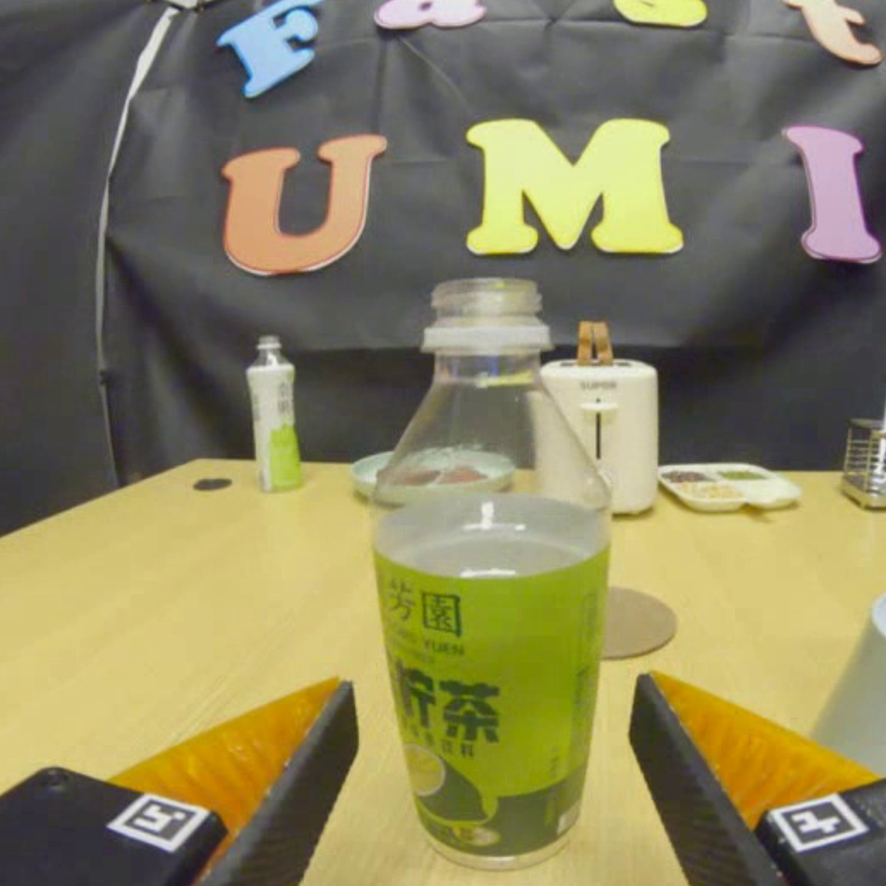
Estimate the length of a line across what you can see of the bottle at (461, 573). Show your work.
Actual size ≈ 5.5 cm
Edges: (376, 573), (606, 573)
Size in pixels = 606 - 376 = 230 px
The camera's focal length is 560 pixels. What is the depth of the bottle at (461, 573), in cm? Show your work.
Distance from the camera = focal length × actual size / size in pixels = 560 × 5.5 / 230 = 13.4 cm
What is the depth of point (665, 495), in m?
0.623
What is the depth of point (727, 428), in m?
0.806
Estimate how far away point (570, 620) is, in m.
0.126
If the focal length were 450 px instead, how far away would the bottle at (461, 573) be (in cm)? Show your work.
Distance from the camera = focal length × actual size / size in pixels = 450 × 5.5 / 230 = 10.8 cm
